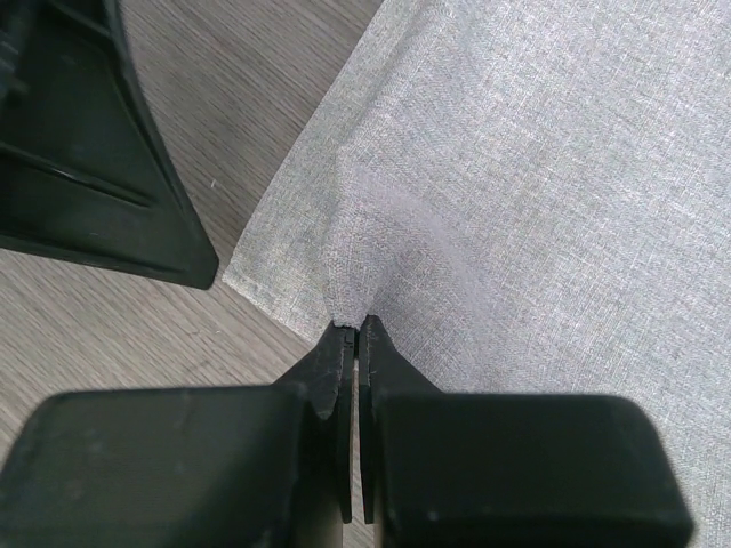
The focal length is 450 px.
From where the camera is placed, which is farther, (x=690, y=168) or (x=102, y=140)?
(x=690, y=168)

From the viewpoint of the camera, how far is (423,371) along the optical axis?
191 mm

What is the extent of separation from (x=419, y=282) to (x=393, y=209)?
0.112ft

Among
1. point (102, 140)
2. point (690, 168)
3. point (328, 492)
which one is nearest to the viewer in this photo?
point (328, 492)

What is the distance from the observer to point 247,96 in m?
0.21

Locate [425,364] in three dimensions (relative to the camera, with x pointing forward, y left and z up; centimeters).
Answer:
(19.1, -2.5, -3.9)

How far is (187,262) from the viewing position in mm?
155

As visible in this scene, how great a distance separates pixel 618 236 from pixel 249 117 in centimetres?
17.8

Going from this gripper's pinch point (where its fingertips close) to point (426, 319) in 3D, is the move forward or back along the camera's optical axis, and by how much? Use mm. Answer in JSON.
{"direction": "forward", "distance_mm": 43}

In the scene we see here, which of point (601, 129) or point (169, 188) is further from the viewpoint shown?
point (601, 129)

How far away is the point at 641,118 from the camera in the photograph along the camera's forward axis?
19.9 centimetres

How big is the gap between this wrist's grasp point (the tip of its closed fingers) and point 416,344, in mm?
50

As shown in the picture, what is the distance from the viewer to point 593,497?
30 millimetres

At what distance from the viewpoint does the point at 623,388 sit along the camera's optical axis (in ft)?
0.63

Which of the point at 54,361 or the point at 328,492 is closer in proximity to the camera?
the point at 328,492

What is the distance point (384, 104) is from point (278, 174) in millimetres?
58

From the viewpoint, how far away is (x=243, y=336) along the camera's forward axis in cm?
20.6

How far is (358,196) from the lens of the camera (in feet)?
0.65

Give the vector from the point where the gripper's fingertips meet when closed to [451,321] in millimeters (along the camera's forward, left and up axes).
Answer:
(44, -39, -3)

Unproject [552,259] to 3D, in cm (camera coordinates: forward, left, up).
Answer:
(19.8, -8.2, 0.6)

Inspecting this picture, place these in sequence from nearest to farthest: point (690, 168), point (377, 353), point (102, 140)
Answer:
point (377, 353)
point (102, 140)
point (690, 168)

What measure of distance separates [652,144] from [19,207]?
0.780 feet

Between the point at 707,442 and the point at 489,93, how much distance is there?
0.18 m

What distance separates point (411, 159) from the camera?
0.657 ft

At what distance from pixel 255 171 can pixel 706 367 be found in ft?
0.72

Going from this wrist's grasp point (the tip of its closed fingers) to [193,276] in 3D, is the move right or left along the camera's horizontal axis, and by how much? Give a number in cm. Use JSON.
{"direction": "left", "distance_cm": 5.9}

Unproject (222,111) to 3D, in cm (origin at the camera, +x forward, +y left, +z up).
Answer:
(21.3, 6.9, 7.8)
